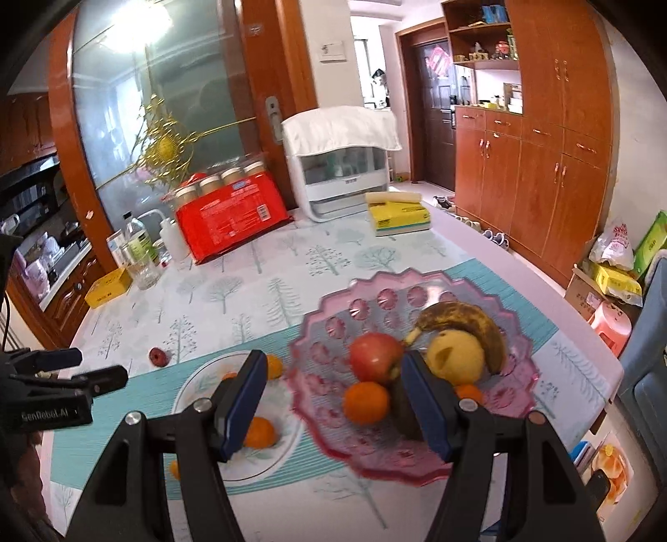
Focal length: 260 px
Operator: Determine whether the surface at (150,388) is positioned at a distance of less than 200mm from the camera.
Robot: no
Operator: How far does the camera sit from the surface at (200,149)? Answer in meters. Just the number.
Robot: 0.616
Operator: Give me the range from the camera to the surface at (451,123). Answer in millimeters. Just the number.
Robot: 2217
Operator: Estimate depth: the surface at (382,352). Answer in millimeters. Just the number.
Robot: 258
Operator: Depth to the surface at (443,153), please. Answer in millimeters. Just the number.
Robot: 2587
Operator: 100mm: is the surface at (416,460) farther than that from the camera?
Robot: yes
